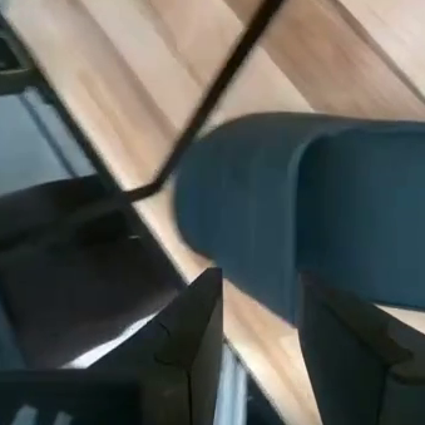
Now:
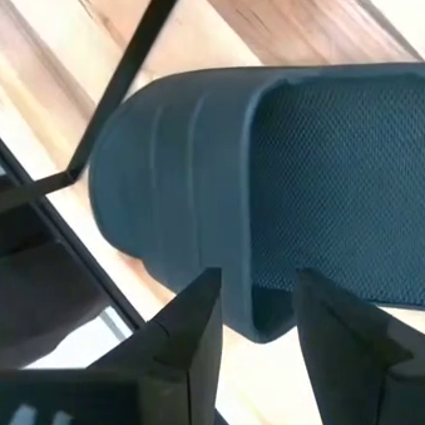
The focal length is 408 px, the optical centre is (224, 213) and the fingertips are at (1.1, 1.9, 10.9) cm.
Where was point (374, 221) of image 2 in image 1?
[398, 240]
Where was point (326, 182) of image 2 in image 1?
[359, 210]
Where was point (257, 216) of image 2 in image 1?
[303, 230]
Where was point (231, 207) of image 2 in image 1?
[281, 223]
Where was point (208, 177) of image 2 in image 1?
[265, 200]
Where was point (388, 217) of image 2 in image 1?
[410, 238]
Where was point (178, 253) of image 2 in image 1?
[241, 256]
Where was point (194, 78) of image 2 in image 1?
[258, 121]
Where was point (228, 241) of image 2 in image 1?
[275, 248]
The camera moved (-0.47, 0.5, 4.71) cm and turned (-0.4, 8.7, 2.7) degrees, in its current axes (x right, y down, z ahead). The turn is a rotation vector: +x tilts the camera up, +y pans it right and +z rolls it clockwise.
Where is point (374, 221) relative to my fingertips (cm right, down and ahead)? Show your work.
Same point in image 1: (398, 240)
Lens distortion: small
With the camera's turn undone = (398, 240) rotated by (0.4, -8.7, -2.7) degrees = (330, 229)
Parallax in x = 330 - 374 = -44 px
Pixels from centre = 330 - 224 = 106 px
Depth = (focal length * move right - pixels from centre * move ahead) / parallax = (408 * (-0.47) - 106 * 4.71) / (-44) = (-191.76 - 499.26) / (-44) = -691.02 / (-44) = 15.7 cm
Right of the camera = (x - centre x) * depth / focal length = (374 - 224) * 15.7 / 408 = 5.8 cm
Down from the camera = (y - centre y) * depth / focal length = (221 - 213) * 15.7 / 408 = 0.3 cm
Offset = (right, down, depth) - fingertips = (5.8, 0.3, 15.7) - (1.1, 1.9, 10.9) = (4.7, -1.6, 4.8) cm
Between the fingers? no
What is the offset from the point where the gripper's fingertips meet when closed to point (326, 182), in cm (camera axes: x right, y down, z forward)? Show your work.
Same point in image 1: (359, 210)
Lens distortion: small
With the camera's turn undone = (359, 210) rotated by (0.4, -8.7, -2.7) degrees = (293, 203)
Parallax in x = 293 - 326 = -33 px
Pixels from centre = 293 - 224 = 69 px
Depth = (focal length * move right - pixels from centre * move ahead) / parallax = (408 * (-0.47) - 69 * 4.71) / (-33) = (-191.76 - 324.99) / (-33) = -516.75 / (-33) = 15.7 cm
Right of the camera = (x - centre x) * depth / focal length = (326 - 224) * 15.7 / 408 = 3.9 cm
Down from the camera = (y - centre y) * depth / focal length = (182 - 213) * 15.7 / 408 = -1.2 cm
Offset = (right, down, depth) - fingertips = (3.9, -1.2, 15.7) - (1.1, 1.9, 10.9) = (2.8, -3.1, 4.8) cm
Between the fingers? no
